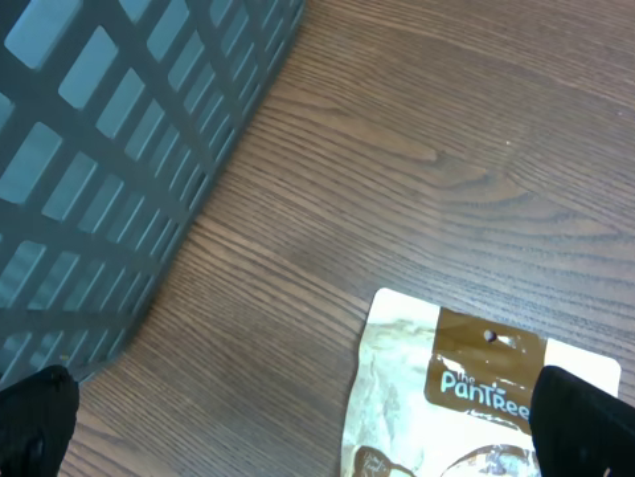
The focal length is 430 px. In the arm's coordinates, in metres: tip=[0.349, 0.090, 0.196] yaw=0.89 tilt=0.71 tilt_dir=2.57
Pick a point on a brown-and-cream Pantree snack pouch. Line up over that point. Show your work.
Brown-and-cream Pantree snack pouch: pixel (451, 365)
Where the gripper would land: (324, 364)
Offset right in the image ≈ 0.079 m
Offset up in the image ≈ 0.001 m
Image right, in the arm's axes = (cos(yaw), sin(yaw)) = (cos(0.89), sin(0.89)) = (0.629, 0.777)
Image up, in the arm's axes = (-sin(yaw), cos(yaw)) = (-0.777, 0.629)
Move = offset right × image right + offset up × image up = 0.079 × (0.629, 0.777) + 0.001 × (-0.777, 0.629) = (0.049, 0.062) m
Goal = tip + move = (0.349, 0.090) + (0.049, 0.062) = (0.398, 0.152) m
Distance to move = √(0.049² + 0.062²) = 0.079 m
Lined up already (within 0.02 m)? 0.079 ≥ 0.02, so no
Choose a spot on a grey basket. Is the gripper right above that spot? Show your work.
Grey basket: pixel (64, 107)
Where the gripper would land: (324, 364)
Offset right in the image ≈ -0.078 m
Offset up in the image ≈ 0.085 m
Image right, in the arm's axes = (cos(yaw), sin(yaw)) = (cos(0.89), sin(0.89)) = (0.629, 0.777)
Image up, in the arm's axes = (-sin(yaw), cos(yaw)) = (-0.777, 0.629)
Move = offset right × image right + offset up × image up = -0.078 × (0.629, 0.777) + 0.085 × (-0.777, 0.629) = (-0.115, -0.007) m
Goal = tip + move = (0.349, 0.090) + (-0.115, -0.007) = (0.234, 0.083) m
Distance to move = √((-0.115)² + (-0.007)²) = 0.115 m
Lined up (within 0.02 m)? 0.115 ≥ 0.02, so no
